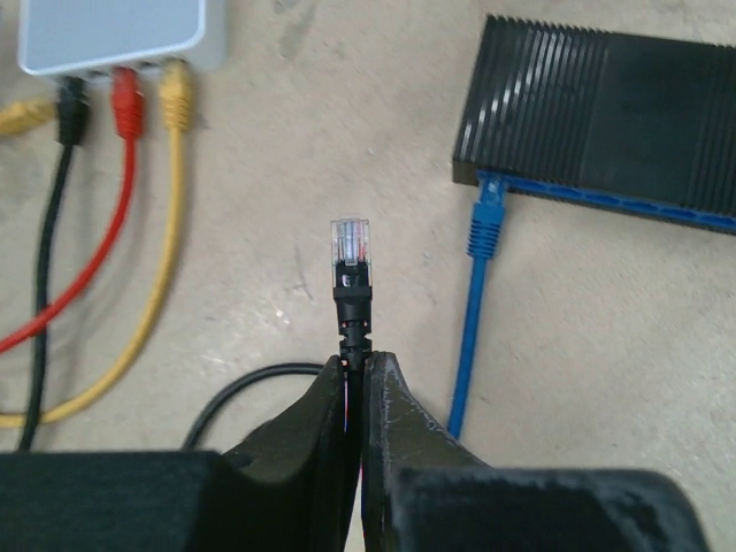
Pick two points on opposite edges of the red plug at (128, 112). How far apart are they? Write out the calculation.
Actual size: about 3.6 cm
Edges: (123, 68), (132, 138)
Size in pixels = sqrt((132 - 123)^2 + (138 - 68)^2) = 71 px
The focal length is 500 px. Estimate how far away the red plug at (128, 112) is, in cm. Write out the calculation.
Distance = focal length * actual size / size in pixels = 500 * 3.6 / 71 = 25.4 cm
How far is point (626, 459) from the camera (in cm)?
19.7
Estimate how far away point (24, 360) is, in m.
0.251
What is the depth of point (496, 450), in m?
0.206
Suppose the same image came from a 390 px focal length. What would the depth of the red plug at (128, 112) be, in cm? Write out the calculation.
Distance = focal length * actual size / size in pixels = 390 * 3.6 / 71 = 19.8 cm
